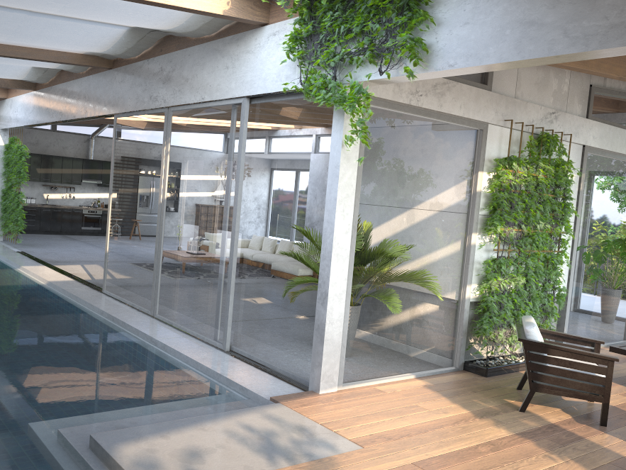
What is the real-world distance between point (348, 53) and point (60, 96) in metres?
8.06

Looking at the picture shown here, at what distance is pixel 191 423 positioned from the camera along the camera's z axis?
4.58 meters

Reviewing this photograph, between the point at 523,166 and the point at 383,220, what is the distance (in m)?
1.95

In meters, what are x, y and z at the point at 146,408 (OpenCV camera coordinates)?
(-1.34, 1.40, 5.02)

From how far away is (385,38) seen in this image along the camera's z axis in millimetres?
4890

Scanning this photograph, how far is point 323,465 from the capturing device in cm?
406

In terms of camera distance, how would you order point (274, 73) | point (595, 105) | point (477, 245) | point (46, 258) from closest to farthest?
point (274, 73) → point (477, 245) → point (595, 105) → point (46, 258)

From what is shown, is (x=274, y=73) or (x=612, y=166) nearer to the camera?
(x=274, y=73)

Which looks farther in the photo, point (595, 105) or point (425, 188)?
point (595, 105)

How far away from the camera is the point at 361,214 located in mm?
5710

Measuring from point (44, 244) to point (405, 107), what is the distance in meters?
12.2

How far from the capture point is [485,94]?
6.56 metres

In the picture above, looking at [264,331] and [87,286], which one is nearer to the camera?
[264,331]

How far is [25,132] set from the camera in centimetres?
1789

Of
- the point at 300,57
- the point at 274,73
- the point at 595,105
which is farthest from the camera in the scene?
the point at 595,105

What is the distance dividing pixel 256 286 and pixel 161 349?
52.6 inches

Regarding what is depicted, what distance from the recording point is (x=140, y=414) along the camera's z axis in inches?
192

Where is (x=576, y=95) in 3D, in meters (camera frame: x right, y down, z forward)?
(3.20, -1.70, 7.72)

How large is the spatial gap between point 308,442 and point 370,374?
1.67 meters

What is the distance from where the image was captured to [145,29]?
7.90m

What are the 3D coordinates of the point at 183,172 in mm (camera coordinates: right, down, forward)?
(-1590, -764, 7663)

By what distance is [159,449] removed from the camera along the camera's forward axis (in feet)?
13.4

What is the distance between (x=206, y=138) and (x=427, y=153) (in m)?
2.60
